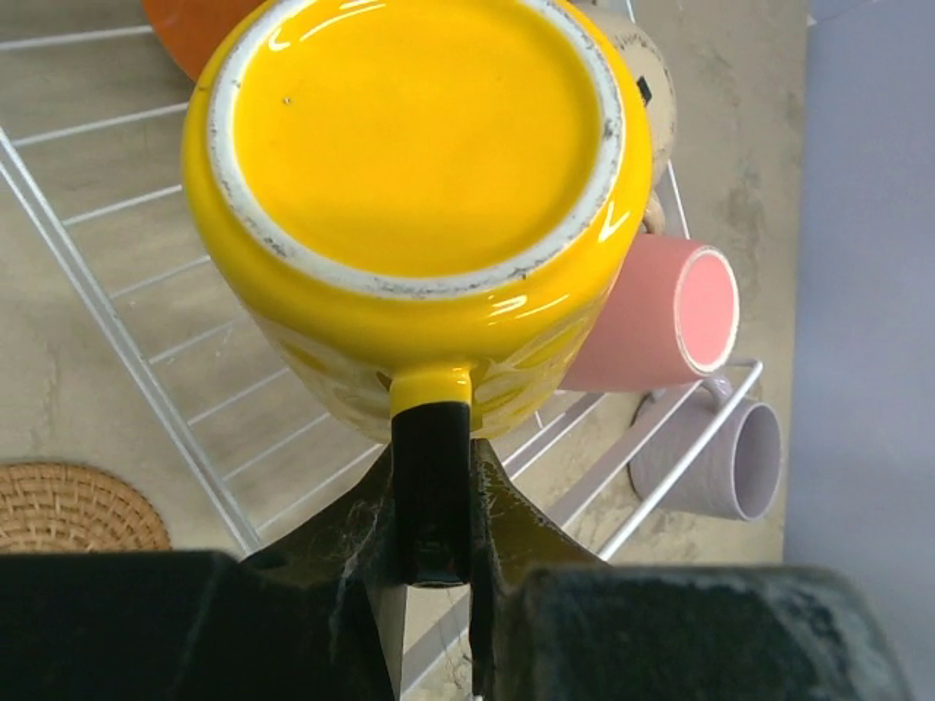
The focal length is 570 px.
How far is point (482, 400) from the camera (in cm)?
11.2
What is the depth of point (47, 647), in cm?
3.0
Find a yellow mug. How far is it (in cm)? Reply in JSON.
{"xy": [420, 174], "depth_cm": 9.4}
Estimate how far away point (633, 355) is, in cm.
25.2
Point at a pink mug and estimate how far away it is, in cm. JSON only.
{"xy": [663, 332], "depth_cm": 23.7}
